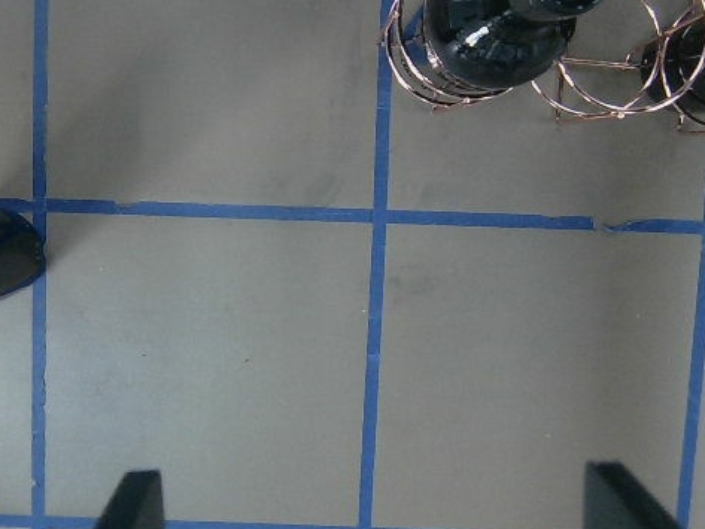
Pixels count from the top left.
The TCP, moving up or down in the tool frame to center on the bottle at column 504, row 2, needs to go 14.1 centimeters up.
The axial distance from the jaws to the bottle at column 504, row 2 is 14.3 centimeters.
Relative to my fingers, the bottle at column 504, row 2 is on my right.
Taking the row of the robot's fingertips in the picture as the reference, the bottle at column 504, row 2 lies above it.
